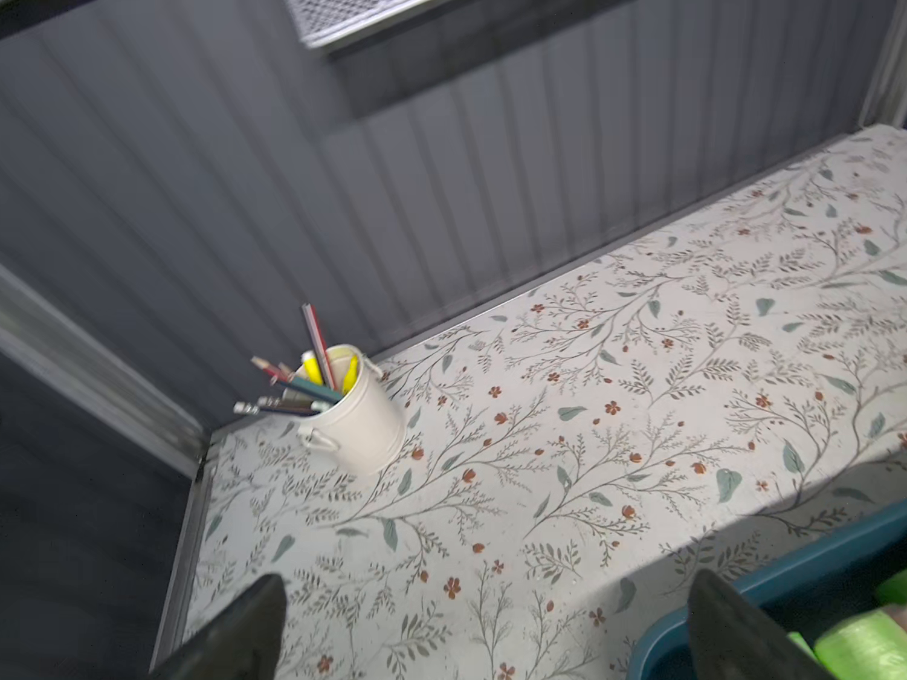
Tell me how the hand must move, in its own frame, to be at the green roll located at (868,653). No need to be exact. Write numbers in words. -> right: twenty centimetres, down: thirteen centimetres and forward: six centimetres
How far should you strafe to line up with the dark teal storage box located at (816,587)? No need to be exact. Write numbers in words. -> right: twenty-three centimetres
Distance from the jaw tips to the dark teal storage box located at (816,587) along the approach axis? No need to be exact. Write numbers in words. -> twelve centimetres
